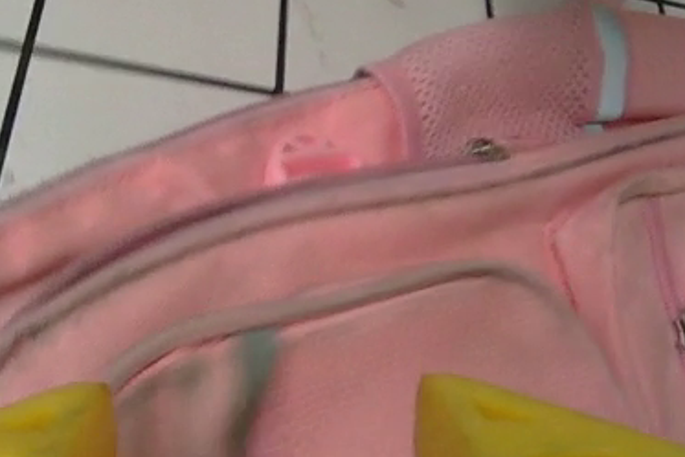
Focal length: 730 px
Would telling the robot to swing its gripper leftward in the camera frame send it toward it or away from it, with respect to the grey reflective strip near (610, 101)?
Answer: away from it
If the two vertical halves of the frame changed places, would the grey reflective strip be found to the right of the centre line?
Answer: no
